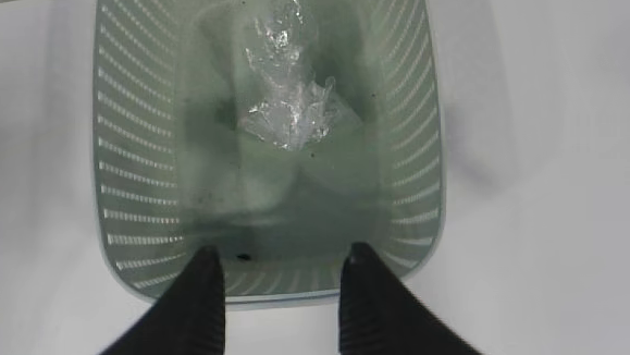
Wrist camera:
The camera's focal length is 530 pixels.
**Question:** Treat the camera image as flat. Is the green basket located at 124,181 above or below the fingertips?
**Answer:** above

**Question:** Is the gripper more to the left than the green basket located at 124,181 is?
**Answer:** no

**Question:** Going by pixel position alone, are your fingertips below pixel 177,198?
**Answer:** yes

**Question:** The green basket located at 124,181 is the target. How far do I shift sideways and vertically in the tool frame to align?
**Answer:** 73 millimetres left, then 50 millimetres down

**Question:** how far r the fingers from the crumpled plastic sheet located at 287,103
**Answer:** about 176 millimetres

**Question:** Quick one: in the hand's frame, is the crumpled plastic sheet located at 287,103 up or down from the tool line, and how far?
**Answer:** 25 millimetres down

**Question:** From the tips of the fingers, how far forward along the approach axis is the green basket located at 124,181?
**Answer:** about 134 millimetres

